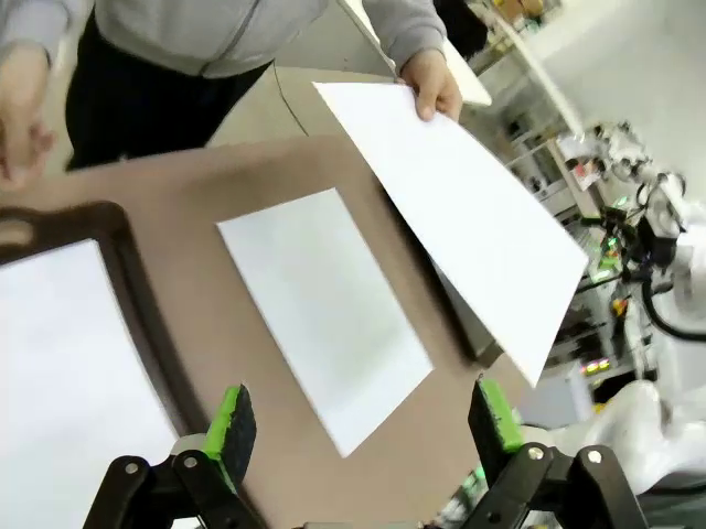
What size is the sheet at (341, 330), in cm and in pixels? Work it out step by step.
Real size ≈ 31.3 cm
Endpoints: (273, 207), (388, 415)
Size in pixels = sqrt((388 - 273)^2 + (415 - 207)^2) = 238 px
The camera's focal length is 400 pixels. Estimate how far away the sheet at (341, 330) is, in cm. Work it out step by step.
Depth = focal length * real size / size in pixels = 400 * 31.3 / 238 = 52.6 cm
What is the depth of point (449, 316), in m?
0.66
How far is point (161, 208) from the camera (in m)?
0.40
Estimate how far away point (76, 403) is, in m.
0.28
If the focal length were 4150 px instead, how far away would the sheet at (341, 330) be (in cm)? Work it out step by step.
Depth = focal length * real size / size in pixels = 4150 * 31.3 / 238 = 545.8 cm
